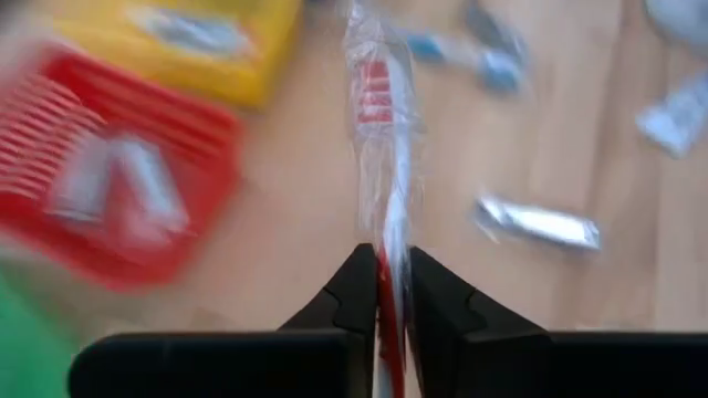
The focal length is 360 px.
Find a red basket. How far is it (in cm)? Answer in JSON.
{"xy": [77, 97], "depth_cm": 25.4}
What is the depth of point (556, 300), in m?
0.229
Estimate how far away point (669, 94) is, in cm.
29.5
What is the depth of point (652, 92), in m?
0.296
